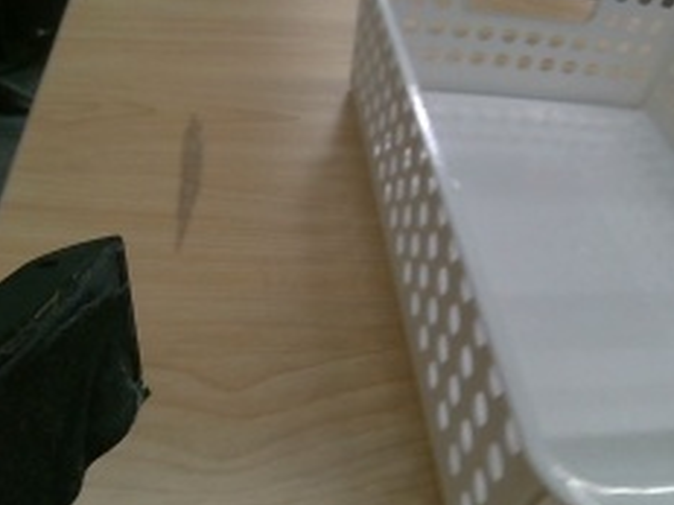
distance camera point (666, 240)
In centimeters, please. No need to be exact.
The camera is 31cm from point (666, 240).
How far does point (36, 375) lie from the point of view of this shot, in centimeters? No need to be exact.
7cm.
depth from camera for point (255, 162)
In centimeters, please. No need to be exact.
Maybe 31cm.
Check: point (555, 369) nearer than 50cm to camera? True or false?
True.
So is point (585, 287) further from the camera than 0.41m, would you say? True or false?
False.
